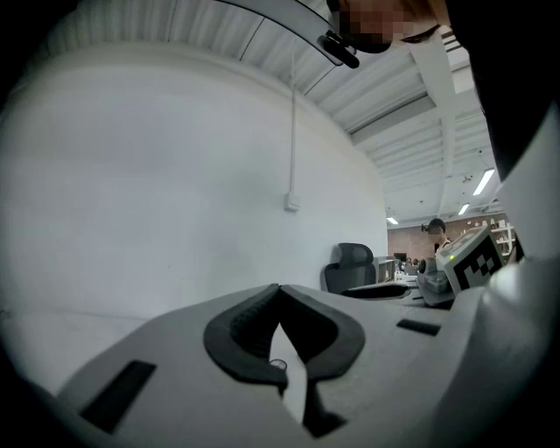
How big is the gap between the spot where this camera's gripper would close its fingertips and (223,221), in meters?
0.50

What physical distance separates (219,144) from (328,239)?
898 mm

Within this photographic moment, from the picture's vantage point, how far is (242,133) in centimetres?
65.3

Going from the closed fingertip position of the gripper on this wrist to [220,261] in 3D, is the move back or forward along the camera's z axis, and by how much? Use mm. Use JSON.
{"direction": "forward", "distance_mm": 396}

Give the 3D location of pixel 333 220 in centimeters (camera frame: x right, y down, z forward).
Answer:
(41.0, -1.6, 98.9)

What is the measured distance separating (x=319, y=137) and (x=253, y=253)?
118.7 centimetres

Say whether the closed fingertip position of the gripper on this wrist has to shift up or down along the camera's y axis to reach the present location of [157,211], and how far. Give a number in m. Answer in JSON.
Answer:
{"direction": "up", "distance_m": 0.095}

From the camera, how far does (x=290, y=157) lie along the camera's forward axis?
83.2 centimetres

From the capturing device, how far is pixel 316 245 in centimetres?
83.5

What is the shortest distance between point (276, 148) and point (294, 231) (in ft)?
1.75

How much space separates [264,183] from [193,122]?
49.6cm

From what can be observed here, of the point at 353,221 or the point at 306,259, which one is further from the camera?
the point at 353,221

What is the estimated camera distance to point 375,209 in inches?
66.66

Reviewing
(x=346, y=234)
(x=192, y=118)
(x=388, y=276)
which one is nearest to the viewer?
(x=192, y=118)

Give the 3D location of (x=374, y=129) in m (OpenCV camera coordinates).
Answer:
(1.326, -1.335, 1.422)

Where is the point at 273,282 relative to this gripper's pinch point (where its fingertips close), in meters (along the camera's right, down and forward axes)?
(-0.047, 0.247, 0.513)

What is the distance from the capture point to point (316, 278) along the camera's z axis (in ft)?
2.60

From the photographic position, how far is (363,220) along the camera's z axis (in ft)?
4.40

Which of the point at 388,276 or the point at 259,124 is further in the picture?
the point at 388,276

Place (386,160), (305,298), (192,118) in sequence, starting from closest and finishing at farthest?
(305,298)
(192,118)
(386,160)

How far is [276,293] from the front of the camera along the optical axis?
3.92 inches

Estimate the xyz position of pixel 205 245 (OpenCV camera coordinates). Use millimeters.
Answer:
(-305, 94, 484)

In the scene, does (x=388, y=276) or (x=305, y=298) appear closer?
(x=305, y=298)

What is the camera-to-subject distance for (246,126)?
2.205ft

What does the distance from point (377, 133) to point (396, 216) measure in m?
5.61

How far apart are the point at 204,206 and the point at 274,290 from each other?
1.730 feet

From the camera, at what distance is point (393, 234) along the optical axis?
18.041 feet
